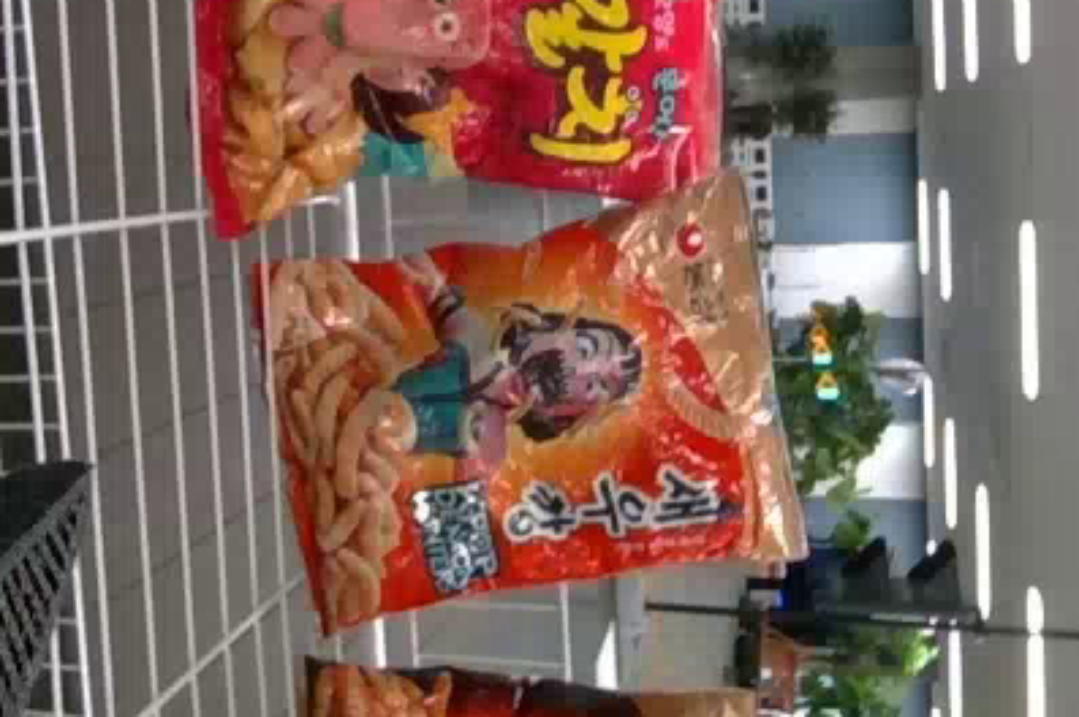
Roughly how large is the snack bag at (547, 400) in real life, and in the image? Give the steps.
Actual span ≈ 20.6 cm
Edge pixels: (282, 445), (769, 364)
Apparent span = √((769 − 282)² + (445 − 364)²) = 494 px
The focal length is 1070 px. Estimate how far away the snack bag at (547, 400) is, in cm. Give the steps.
Depth = focal length × actual span ÷ apparent span = 1070 × 20.6 ÷ 494 = 44.6 cm
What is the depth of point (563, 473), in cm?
44.3
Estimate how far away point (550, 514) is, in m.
0.450
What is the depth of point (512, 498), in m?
0.446
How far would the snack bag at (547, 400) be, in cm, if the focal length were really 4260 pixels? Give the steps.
Depth = focal length × actual span ÷ apparent span = 4260 × 20.6 ÷ 494 = 177.6 cm
